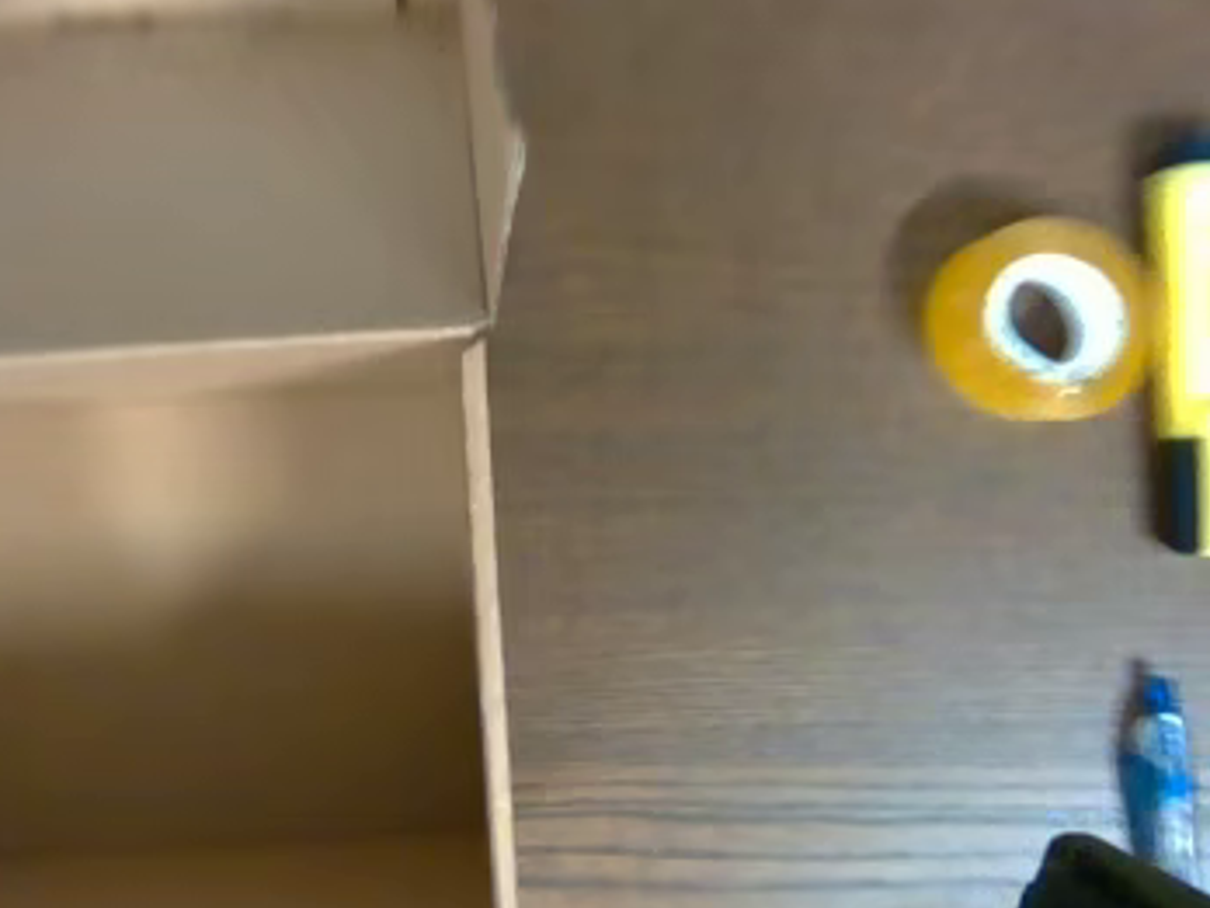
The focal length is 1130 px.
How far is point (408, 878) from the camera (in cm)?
29.5
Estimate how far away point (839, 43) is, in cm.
31.5
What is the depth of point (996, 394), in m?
0.311
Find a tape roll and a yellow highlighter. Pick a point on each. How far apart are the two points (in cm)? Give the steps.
Tape roll: pixel (1058, 262), depth ≈ 30.2 cm
Yellow highlighter: pixel (1204, 189), depth ≈ 30.5 cm
Offset in the image plane ≈ 4.7 cm
Depth offset = 30.5 - 30.2 = 0.3 cm
Total distance = √(offset in the image plane² + depth offset²) = √(4.7² + 0.3²) = 4.7 cm
